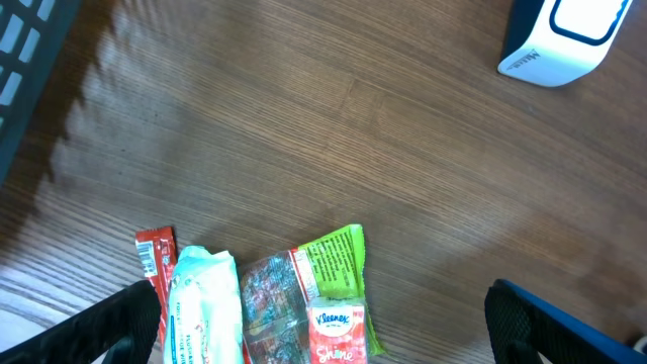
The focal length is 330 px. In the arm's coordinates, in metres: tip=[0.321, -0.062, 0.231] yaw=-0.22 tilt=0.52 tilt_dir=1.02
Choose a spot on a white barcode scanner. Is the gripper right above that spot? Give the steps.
White barcode scanner: pixel (562, 30)
Spot straight below the gripper: (280, 222)
Gap right in the picture ≈ 0.270 m
Gap up in the picture ≈ 0.193 m
Picture right, in the arm's axes = (cos(yaw), sin(yaw)) = (cos(-0.22), sin(-0.22)) = (0.976, -0.218)
Picture up, in the arm's axes = (-sin(yaw), cos(yaw)) = (0.218, 0.976)
Move = gap right × picture right + gap up × picture up = 0.270 × (0.976, -0.218) + 0.193 × (0.218, 0.976) = (0.306, 0.130) m
Target = tip + move = (0.321, -0.062) + (0.306, 0.130) = (0.627, 0.068) m
Length of the move = √(0.306² + 0.130²) = 0.332 m
Lined up (within 0.02 m)? 0.332 ≥ 0.02, so no
